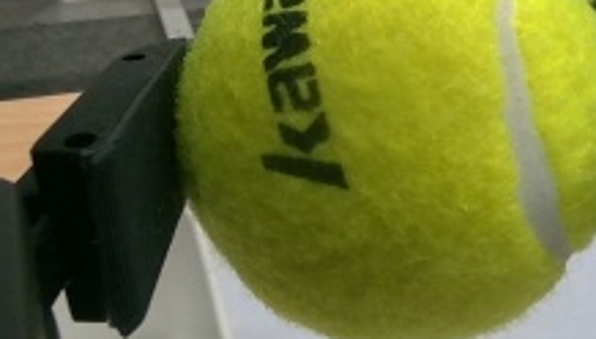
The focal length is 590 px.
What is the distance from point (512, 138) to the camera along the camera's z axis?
7.2cm

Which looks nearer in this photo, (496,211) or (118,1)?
(496,211)

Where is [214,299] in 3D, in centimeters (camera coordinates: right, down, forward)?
(-2.6, 4.2, 19.7)

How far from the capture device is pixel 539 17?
73mm

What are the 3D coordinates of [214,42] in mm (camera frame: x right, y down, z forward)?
(-12, -18, 86)

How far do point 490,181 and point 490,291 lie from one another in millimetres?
16

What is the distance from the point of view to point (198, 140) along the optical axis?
90mm

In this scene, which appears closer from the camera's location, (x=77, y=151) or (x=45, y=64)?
(x=77, y=151)

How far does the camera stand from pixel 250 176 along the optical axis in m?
0.083

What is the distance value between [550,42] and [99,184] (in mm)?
61

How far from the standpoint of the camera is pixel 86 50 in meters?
1.536

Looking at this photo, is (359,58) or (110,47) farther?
(110,47)

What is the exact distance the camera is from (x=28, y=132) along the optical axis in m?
0.399

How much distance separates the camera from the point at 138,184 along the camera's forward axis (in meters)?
0.086

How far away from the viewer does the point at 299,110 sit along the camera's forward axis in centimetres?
7.6

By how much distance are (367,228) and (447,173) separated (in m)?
0.012

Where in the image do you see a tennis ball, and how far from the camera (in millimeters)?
(400,118), 72 millimeters

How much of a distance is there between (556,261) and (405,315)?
2.2 cm
